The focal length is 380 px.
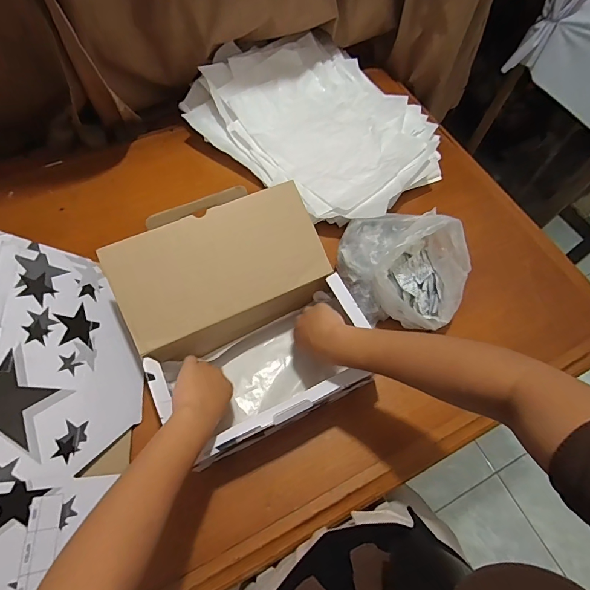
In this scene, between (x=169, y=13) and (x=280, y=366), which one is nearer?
(x=280, y=366)

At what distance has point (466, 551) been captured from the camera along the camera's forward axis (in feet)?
3.501

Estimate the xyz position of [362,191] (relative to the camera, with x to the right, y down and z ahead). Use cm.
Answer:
(11.9, -18.3, 66.9)

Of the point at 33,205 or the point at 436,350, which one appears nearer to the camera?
the point at 436,350

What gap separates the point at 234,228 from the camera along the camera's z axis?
52.1 cm

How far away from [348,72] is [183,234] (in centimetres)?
57.3

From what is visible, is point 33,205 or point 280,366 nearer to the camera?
point 280,366

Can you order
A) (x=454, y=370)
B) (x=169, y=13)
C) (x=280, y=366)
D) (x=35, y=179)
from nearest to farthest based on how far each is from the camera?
(x=454, y=370)
(x=280, y=366)
(x=169, y=13)
(x=35, y=179)

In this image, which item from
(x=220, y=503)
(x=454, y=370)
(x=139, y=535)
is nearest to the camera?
(x=139, y=535)

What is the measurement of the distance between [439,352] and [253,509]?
32.4 cm

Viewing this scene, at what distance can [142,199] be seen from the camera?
71.0cm

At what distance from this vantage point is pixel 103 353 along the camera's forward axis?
521 millimetres

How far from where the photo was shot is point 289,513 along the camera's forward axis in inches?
19.44

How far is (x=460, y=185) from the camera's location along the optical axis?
0.729m

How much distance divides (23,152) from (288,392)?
29.71 inches

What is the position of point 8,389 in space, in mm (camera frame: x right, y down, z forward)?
(-321, 105, 425)

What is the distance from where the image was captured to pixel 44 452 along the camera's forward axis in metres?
0.431

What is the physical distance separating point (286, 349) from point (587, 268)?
1528mm

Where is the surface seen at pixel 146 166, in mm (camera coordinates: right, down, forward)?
(-287, -249, 734)

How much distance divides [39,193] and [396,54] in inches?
30.81

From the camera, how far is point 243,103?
0.741 meters

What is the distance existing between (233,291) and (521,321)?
50.1cm

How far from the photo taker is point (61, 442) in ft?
1.470
